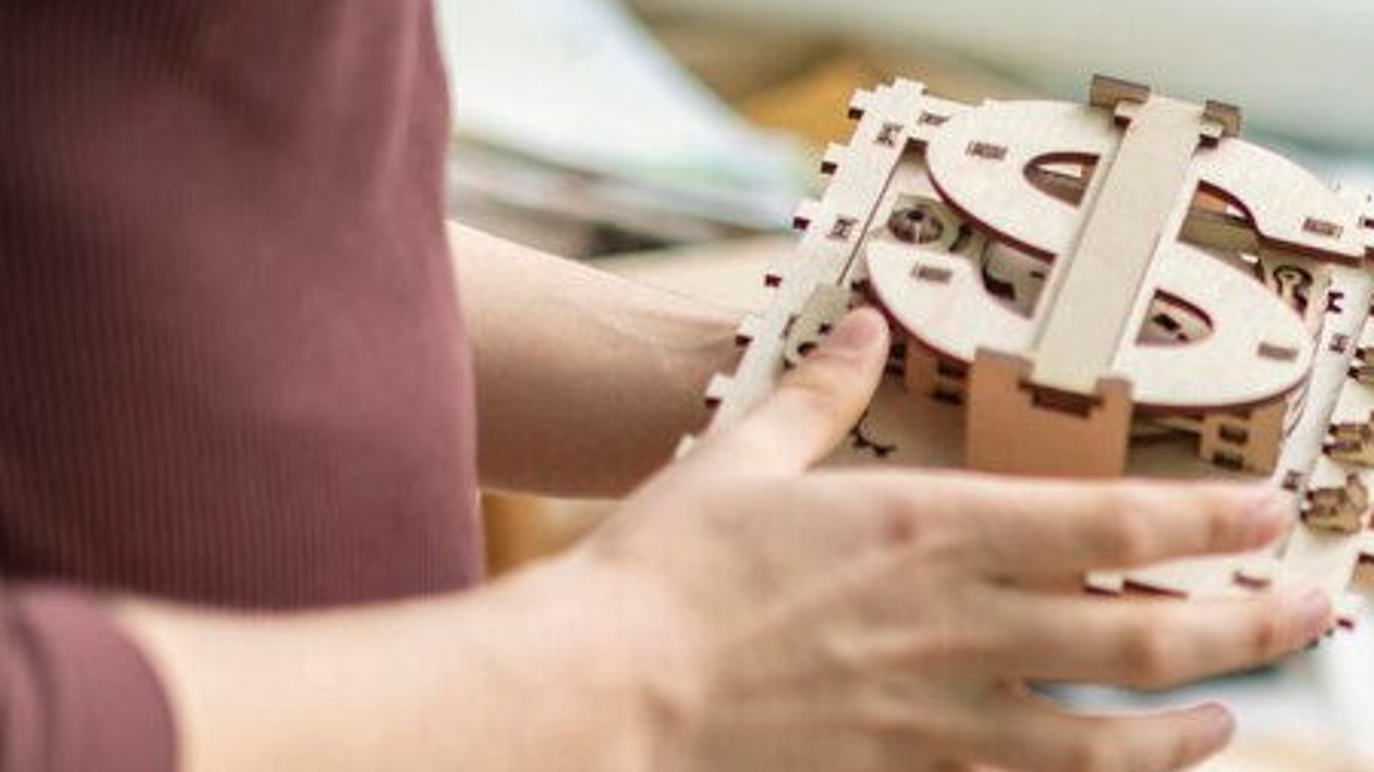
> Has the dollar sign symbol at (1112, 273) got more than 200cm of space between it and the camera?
No
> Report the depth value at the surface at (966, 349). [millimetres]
917mm
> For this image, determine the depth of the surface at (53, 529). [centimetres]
85cm
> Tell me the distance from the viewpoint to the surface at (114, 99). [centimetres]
84cm
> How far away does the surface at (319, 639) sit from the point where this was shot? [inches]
32in
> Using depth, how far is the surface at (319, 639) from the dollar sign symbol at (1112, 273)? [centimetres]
21cm
